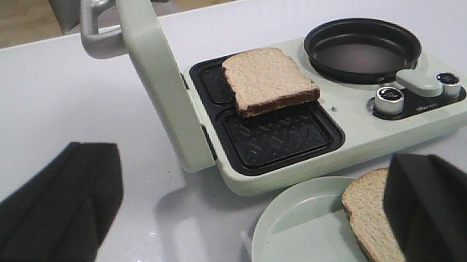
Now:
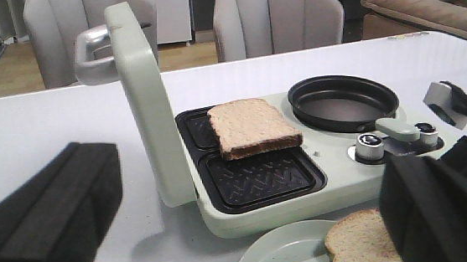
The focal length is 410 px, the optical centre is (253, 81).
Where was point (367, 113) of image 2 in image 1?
[387, 61]
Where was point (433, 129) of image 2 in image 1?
[456, 79]
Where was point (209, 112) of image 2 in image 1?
[224, 64]
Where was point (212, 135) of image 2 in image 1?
[228, 90]
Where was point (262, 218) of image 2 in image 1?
[280, 177]
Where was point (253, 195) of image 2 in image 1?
[271, 154]
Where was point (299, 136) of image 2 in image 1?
[316, 90]
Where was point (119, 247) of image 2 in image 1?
[143, 202]
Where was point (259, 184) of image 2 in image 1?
[276, 142]
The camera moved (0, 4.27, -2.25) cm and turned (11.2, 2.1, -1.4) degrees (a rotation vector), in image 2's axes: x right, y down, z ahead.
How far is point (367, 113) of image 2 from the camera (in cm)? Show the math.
Match in image 1: (387, 61)
Lens distortion: small
With the camera's turn undone = (387, 61) rotated by (-11.2, -2.1, 1.4) degrees = (371, 144)
Disparity in y = 144 − 113 = 31 px
Pixels from centre = 144 − 81 = 63 px
Depth = (focal length × move down − pixels from centre × move ahead) ÷ disparity = (410 × 4.27 − 63 × (-2.25)) ÷ 31 = (1750.7 − (-141.75)) ÷ 31 = 1892.45 ÷ 31 = 61.0 cm
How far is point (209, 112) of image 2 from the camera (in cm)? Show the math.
Match in image 1: (224, 64)
Lens distortion: small
With the camera's turn undone = (224, 64) rotated by (-11.2, -2.1, 1.4) degrees = (208, 144)
Disparity in y = 144 − 112 = 32 px
Pixels from centre = 144 − 81 = 63 px
Depth = (focal length × move down − pixels from centre × move ahead) ÷ disparity = (410 × 4.27 − 63 × (-2.25)) ÷ 32 = (1750.7 − (-141.75)) ÷ 32 = 1892.45 ÷ 32 = 59.1 cm
